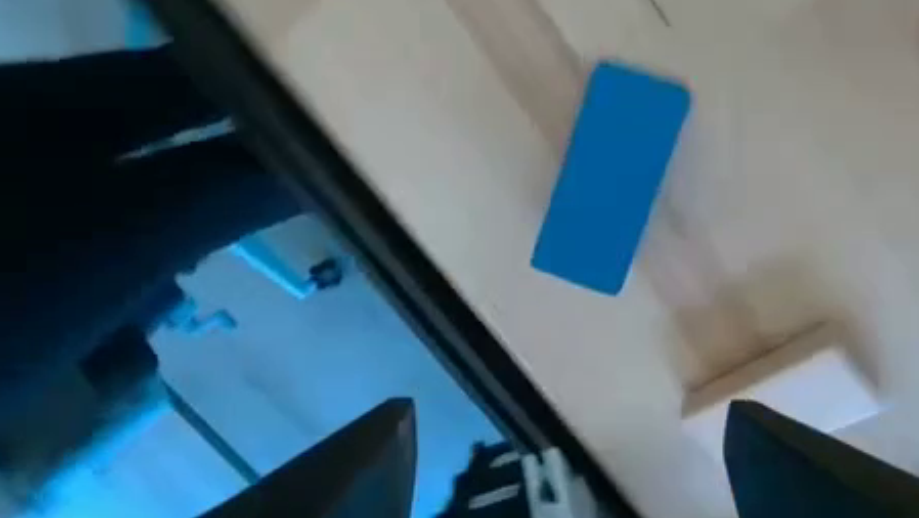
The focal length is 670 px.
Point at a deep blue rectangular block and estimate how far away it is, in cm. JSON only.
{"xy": [633, 105], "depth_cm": 20.0}
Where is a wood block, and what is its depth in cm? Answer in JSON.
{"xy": [807, 381], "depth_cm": 22.6}
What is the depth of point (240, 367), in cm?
120.9
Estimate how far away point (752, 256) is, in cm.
22.2
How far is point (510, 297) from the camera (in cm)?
26.8
